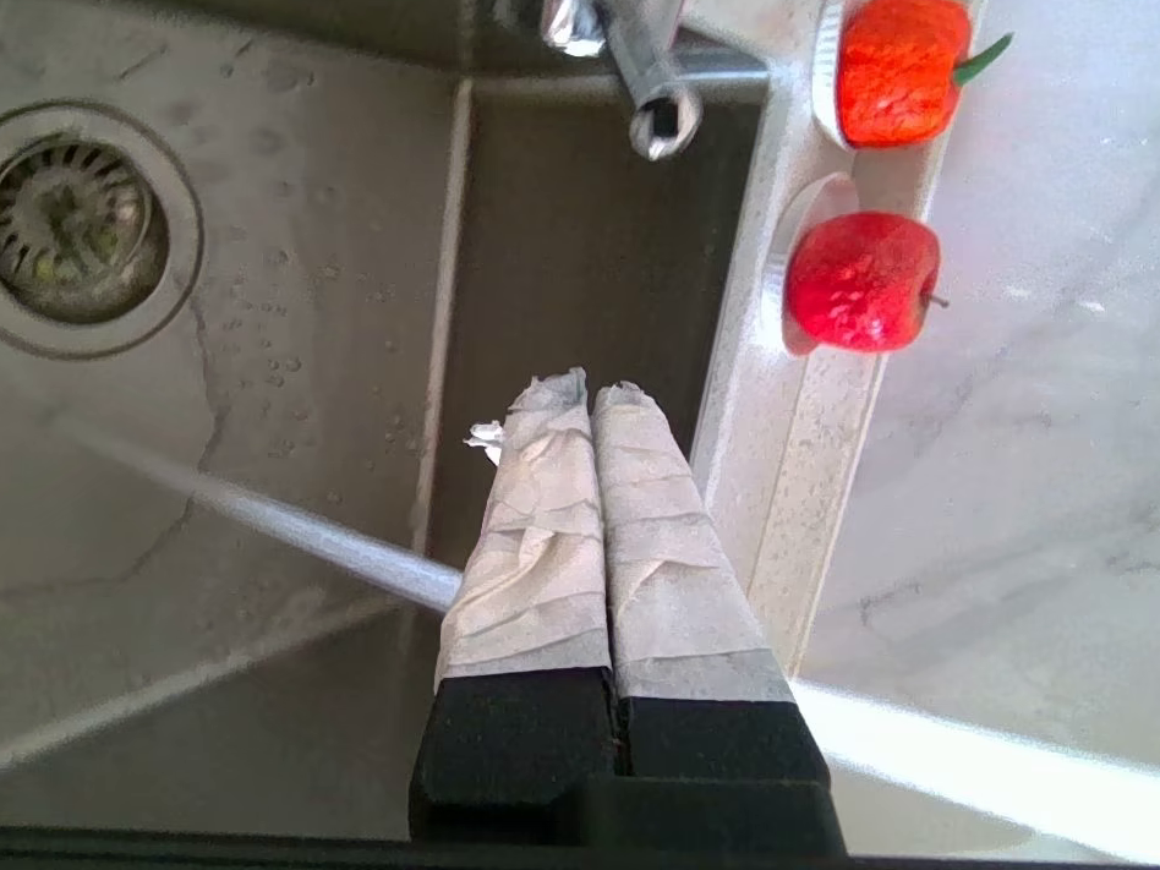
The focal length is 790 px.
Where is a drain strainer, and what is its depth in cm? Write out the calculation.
Position in the image: (70, 229)
Opposite edges: (26, 109), (114, 352)
Size in pixels = sqrt((114 - 26)^2 + (352 - 109)^2) = 258 px
Real size: about 10.7 cm
Distance = focal length * real size / size in pixels = 790 * 10.7 / 258 = 32.8 cm
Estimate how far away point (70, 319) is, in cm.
35.7
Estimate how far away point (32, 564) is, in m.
0.36
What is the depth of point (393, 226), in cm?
47.3
